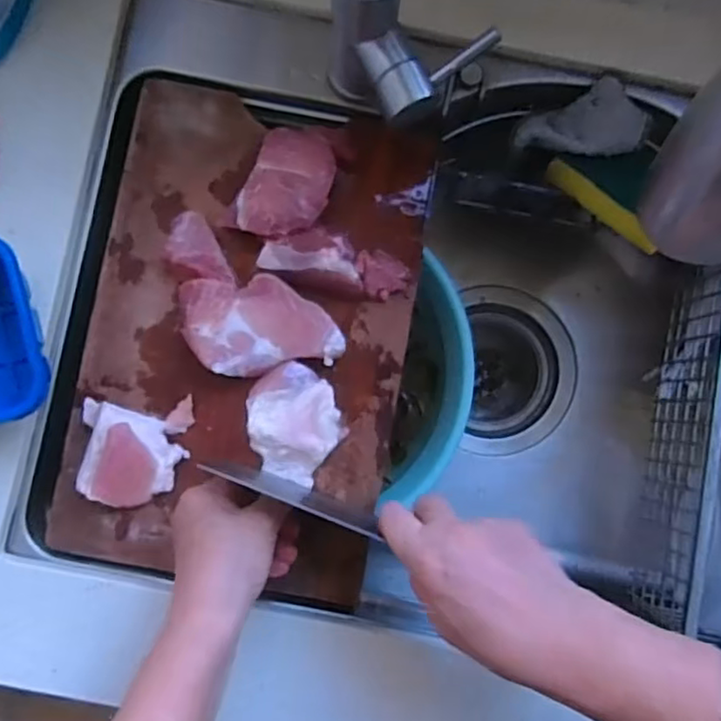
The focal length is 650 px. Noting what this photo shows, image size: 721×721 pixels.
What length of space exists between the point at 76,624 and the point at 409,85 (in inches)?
17.49

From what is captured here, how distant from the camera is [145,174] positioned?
508mm

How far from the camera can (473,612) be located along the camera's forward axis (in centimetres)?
35.6

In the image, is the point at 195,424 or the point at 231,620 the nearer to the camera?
the point at 231,620

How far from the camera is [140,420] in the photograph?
481 mm

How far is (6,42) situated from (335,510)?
1.397 feet

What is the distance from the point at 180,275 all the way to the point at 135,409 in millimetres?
109

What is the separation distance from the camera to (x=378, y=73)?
427 millimetres

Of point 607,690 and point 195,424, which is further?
point 195,424

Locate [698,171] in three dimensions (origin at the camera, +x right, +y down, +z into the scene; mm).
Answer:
(126, -70, 240)

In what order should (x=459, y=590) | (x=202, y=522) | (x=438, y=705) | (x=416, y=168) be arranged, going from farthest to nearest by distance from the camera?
(x=416, y=168) > (x=438, y=705) > (x=202, y=522) > (x=459, y=590)

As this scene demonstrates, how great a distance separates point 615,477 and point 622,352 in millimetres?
141

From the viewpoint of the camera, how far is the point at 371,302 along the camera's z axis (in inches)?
19.88

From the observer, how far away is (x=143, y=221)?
1.661 ft

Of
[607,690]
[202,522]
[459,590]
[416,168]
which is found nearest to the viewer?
[607,690]

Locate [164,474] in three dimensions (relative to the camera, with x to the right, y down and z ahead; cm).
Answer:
(-14.5, 8.5, 48.1)

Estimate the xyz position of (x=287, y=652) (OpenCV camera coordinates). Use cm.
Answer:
(-5.4, 21.4, 47.5)

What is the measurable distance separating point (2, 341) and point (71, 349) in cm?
4.8

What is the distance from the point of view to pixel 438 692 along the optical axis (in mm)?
465

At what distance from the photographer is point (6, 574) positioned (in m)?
0.468

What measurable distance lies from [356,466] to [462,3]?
37.7 centimetres

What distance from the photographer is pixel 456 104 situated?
1.712ft

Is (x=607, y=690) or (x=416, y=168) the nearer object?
(x=607, y=690)
